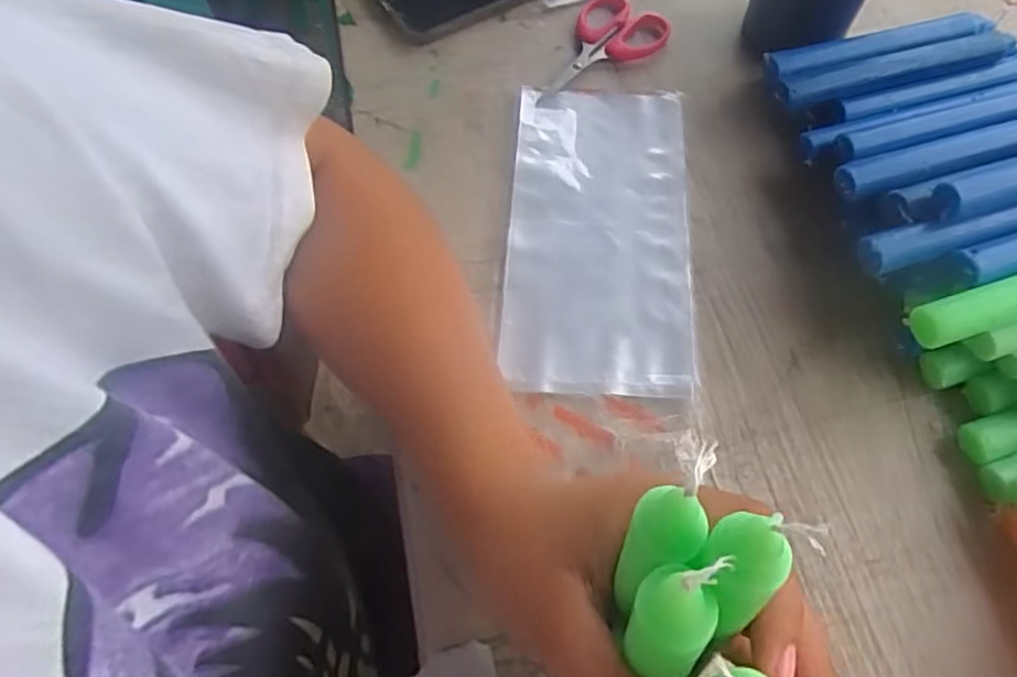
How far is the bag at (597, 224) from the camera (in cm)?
39.4
